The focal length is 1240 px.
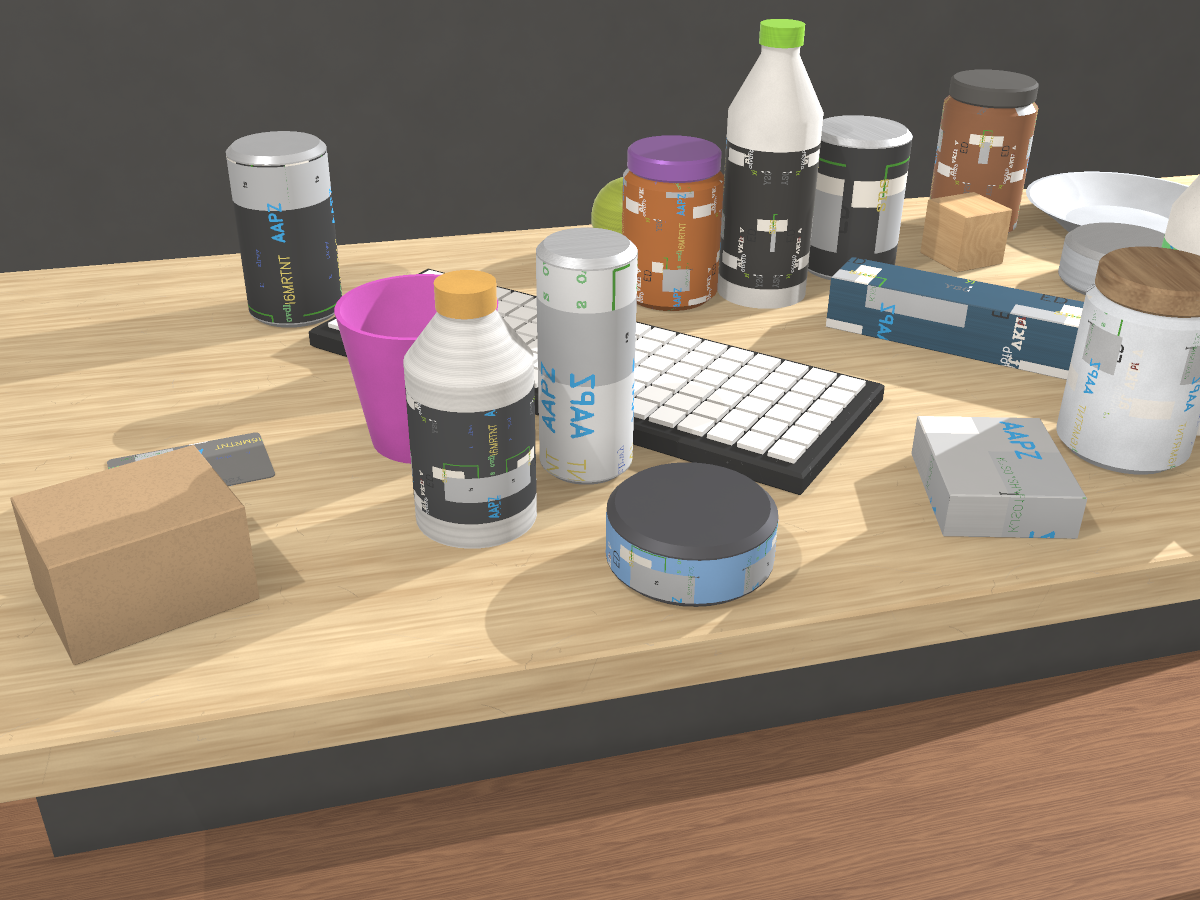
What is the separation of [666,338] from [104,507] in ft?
1.25

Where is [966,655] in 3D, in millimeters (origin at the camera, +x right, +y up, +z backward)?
(501, -281, -1690)

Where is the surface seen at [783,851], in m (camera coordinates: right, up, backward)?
(0.220, -0.481, -1.481)

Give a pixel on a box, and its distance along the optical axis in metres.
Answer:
(996, 478), 0.650 metres

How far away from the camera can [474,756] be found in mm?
1553

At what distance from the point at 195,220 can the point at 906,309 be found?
0.66 metres

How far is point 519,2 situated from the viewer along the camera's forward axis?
3.656 ft

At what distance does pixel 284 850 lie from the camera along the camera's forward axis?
4.842 ft

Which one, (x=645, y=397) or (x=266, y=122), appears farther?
(x=266, y=122)

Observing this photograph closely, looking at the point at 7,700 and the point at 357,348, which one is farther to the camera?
the point at 357,348

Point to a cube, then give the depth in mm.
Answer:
[965, 231], 947 mm

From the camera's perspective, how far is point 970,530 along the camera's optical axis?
0.65 m

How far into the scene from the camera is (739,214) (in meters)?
0.88

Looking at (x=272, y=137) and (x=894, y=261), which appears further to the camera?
(x=894, y=261)

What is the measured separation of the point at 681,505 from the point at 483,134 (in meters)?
0.66

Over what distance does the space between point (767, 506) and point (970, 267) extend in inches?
17.63

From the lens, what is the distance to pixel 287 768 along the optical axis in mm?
1486

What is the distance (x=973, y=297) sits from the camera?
2.707 feet

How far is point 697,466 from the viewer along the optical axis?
25.22 inches
